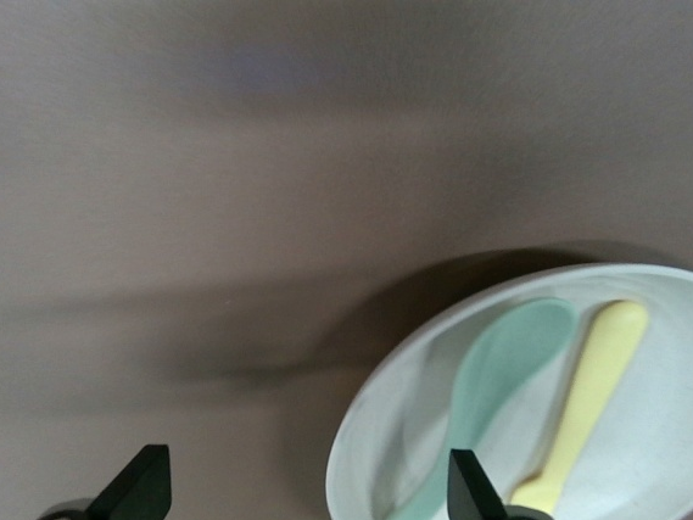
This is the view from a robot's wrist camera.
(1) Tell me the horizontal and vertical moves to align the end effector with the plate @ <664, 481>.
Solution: 7.2 inches right; 1.7 inches down
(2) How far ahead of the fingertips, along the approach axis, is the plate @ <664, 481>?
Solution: 3.2 inches
